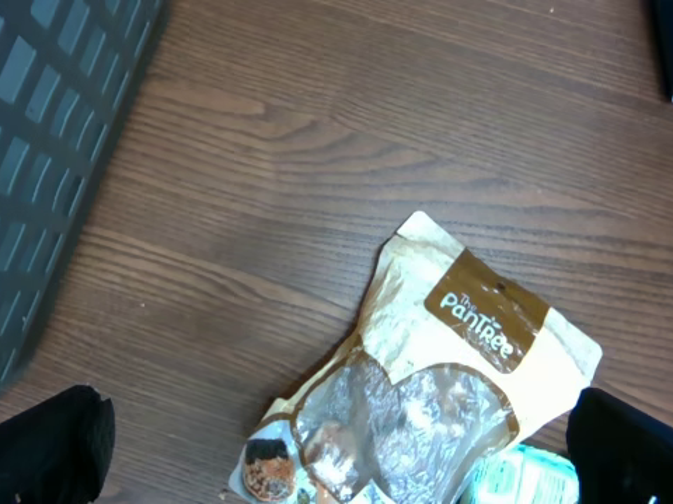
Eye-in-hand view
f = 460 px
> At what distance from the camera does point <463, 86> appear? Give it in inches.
13.6
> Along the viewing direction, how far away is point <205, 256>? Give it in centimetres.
32.1
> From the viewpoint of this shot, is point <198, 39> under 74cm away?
yep
